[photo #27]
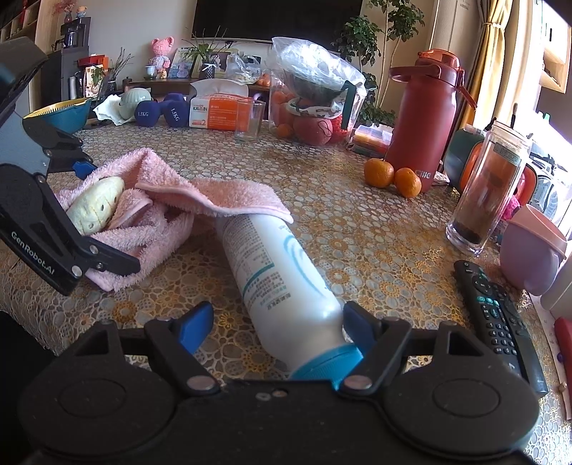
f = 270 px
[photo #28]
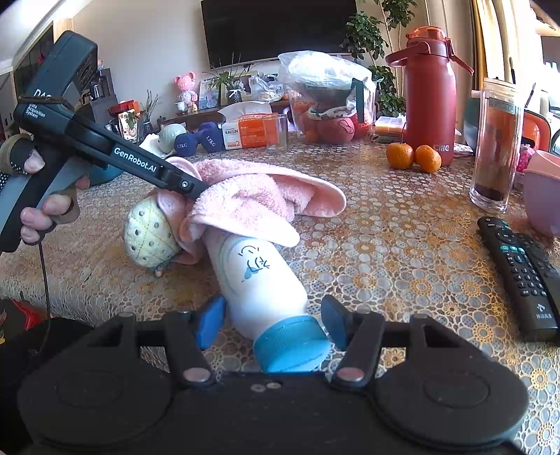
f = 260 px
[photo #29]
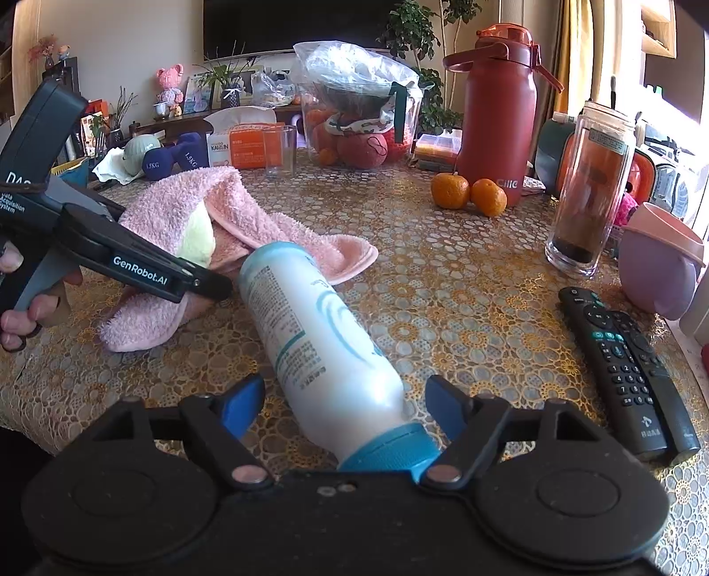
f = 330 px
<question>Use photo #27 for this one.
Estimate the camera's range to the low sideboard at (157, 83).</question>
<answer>157.4 centimetres</answer>
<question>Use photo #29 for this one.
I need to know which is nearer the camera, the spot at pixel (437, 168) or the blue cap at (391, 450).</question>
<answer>the blue cap at (391, 450)</answer>
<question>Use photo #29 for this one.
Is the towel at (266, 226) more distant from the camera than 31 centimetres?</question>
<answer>no</answer>
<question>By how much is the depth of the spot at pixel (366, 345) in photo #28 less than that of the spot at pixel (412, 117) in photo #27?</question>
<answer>29.8 centimetres</answer>
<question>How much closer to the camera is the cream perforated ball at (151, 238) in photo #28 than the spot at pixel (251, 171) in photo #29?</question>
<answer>30.7 centimetres</answer>
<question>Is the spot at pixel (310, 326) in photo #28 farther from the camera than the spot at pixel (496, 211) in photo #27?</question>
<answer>no</answer>
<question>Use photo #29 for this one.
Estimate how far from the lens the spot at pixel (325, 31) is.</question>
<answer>133.8 centimetres</answer>
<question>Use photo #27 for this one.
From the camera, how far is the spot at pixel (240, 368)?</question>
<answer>14.5 centimetres</answer>
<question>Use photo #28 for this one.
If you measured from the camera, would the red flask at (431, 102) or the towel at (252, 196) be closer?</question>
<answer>the towel</answer>
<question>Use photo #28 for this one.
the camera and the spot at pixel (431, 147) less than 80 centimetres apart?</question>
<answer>yes</answer>
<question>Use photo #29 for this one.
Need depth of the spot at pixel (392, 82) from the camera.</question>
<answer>40.8 centimetres</answer>
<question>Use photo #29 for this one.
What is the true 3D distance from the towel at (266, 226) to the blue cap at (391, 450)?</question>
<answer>18.2 centimetres</answer>
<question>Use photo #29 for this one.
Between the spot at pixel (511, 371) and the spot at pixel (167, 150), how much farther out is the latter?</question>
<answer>30.2 centimetres</answer>
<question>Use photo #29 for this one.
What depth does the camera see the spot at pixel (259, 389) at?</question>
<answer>12.1 centimetres</answer>
